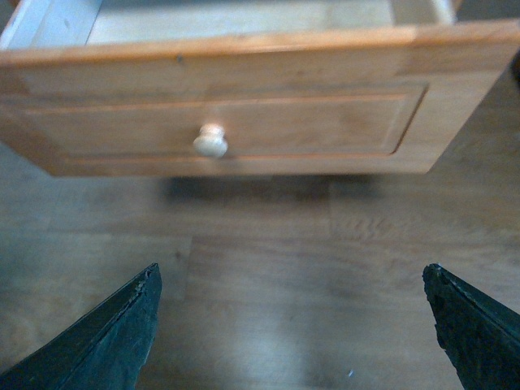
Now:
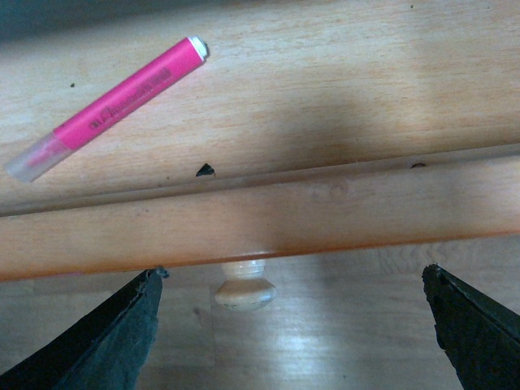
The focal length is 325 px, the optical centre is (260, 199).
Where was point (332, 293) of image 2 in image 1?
[290, 250]
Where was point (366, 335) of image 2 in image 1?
[313, 286]
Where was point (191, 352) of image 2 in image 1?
[166, 287]
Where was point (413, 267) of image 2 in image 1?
[356, 236]
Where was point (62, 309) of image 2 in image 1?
[66, 245]
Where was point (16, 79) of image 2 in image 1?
[111, 24]
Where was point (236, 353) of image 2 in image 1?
[203, 291]
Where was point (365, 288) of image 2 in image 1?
[316, 248]
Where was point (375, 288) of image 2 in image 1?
[325, 250]
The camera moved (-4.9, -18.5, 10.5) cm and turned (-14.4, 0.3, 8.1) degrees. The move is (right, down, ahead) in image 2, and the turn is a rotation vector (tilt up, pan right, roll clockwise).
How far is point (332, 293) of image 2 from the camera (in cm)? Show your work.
In image 1: (290, 250)
Lens distortion: small
Without the rotation = (290, 250) rotated by (14.4, -0.3, -8.1) degrees = (289, 163)
Disparity in y = 163 - 293 = -130 px
Pixels from centre = 163 - 199 = -36 px
Depth = (focal length * move down - pixels from centre * move ahead) / disparity = (325 * (-18.5) - (-36) * 10.5) / (-130) = (-6012.5 - (-378)) / (-130) = -5634.5 / (-130) = 43.3 cm
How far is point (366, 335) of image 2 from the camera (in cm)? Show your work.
In image 1: (313, 286)
Lens distortion: small
Without the rotation = (313, 286) rotated by (14.4, -0.3, -8.1) degrees = (315, 195)
Disparity in y = 195 - 335 = -140 px
Pixels from centre = 195 - 199 = -4 px
Depth = (focal length * move down - pixels from centre * move ahead) / disparity = (325 * (-18.5) - (-4) * 10.5) / (-140) = (-6012.5 - (-42)) / (-140) = -5970.5 / (-140) = 42.6 cm
